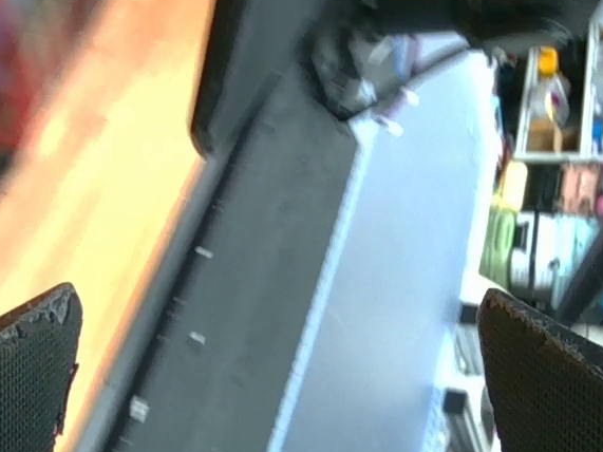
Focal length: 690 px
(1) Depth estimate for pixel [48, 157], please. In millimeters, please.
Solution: 215 millimeters
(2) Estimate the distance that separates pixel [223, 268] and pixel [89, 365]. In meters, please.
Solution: 0.092 meters
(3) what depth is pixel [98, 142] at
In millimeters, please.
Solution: 237 millimeters
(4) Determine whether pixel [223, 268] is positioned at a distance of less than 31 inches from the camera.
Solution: Yes
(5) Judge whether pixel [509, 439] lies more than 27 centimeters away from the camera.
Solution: No
